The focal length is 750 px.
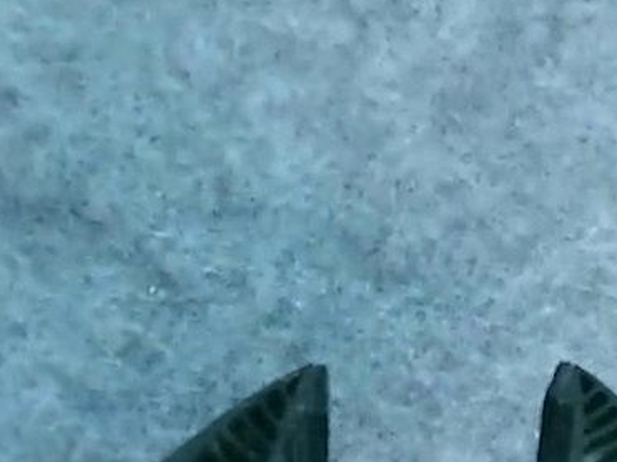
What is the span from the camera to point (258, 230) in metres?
0.140

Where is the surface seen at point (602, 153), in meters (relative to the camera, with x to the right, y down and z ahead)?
(0.058, -0.015, 0.143)

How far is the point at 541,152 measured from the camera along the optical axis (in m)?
0.143

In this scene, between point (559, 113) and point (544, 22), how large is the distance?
0.063 feet

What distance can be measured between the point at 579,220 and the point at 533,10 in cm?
4.3

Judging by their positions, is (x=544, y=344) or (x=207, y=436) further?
(x=544, y=344)

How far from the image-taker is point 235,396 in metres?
0.136

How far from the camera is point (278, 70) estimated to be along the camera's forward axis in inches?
5.73

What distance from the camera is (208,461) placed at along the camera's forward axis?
100 millimetres

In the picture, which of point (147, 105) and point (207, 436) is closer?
point (207, 436)

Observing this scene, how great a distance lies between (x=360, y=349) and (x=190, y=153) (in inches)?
1.89

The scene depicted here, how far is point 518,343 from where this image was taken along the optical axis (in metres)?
0.138

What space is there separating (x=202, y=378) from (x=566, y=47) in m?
0.095

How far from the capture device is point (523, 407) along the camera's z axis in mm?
136

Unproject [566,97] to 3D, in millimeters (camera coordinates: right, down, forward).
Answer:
(51, -27, 145)

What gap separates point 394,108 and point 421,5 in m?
0.022

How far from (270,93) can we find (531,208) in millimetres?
55

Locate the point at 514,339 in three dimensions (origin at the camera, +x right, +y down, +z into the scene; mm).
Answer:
(39, 21, 138)

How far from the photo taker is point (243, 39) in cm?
14.7

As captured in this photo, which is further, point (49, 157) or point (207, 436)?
point (49, 157)

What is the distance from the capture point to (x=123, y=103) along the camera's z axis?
144 mm
